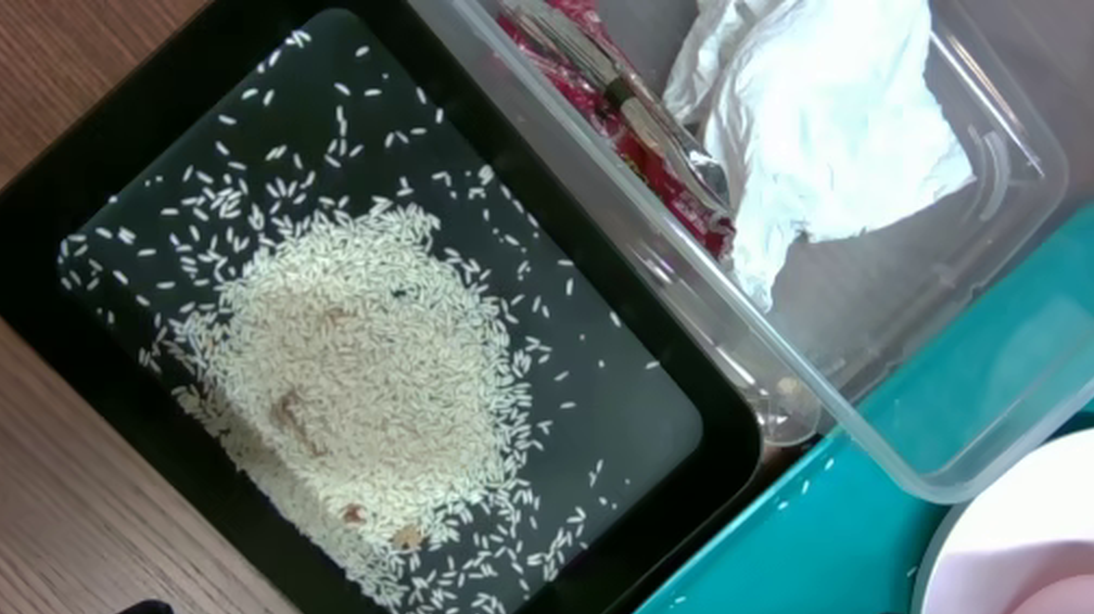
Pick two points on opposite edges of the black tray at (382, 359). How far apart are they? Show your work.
Physical size ~ 28.2 cm
Edges: (131, 78), (608, 612)
Size in the image = sqrt((608 - 131)**2 + (612 - 78)**2) = 716 px
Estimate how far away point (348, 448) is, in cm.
30.9
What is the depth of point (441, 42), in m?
0.280
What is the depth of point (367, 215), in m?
0.299
